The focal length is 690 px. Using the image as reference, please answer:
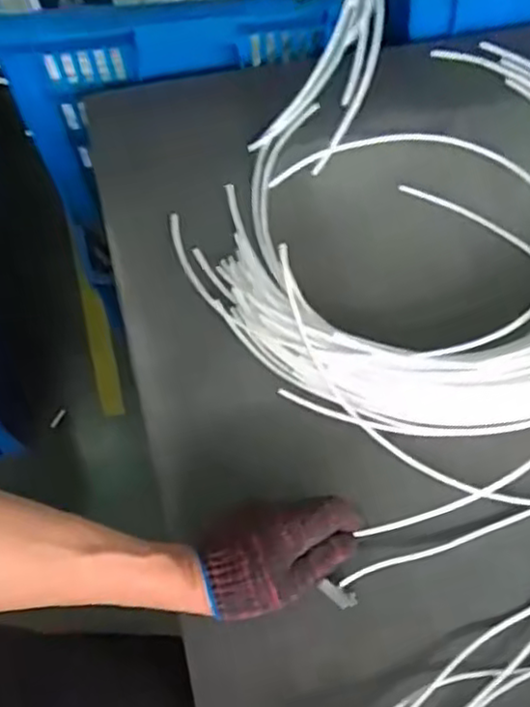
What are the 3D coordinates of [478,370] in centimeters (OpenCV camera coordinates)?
(19.2, 1.7, 60.0)

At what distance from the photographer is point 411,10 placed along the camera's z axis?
79.4 cm

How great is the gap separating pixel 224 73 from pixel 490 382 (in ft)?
1.513

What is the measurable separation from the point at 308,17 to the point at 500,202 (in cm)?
28.4

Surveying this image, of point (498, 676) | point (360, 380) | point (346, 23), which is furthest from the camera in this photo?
point (346, 23)

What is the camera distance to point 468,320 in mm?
677

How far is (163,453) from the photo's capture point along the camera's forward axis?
664 mm

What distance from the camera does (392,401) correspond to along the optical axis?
24.45 inches

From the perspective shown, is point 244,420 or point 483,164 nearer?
point 244,420

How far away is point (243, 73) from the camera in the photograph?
0.828 meters

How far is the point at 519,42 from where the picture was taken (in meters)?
0.829

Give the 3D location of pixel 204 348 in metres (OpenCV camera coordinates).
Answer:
(-0.052, 0.001, 0.648)

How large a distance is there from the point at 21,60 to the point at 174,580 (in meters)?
0.567

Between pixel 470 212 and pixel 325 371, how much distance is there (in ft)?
0.794

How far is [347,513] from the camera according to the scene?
522mm

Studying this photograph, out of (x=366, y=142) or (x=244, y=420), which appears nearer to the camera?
(x=244, y=420)

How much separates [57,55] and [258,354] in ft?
1.250

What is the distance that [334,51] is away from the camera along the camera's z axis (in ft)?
2.387

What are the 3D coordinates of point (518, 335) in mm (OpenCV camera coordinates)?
(235, -14, 617)

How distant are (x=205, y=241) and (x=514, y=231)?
0.313m

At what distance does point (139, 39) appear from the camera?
2.533ft

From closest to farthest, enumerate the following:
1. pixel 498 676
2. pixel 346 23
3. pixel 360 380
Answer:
pixel 498 676, pixel 360 380, pixel 346 23

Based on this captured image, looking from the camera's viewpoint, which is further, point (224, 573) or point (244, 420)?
point (244, 420)
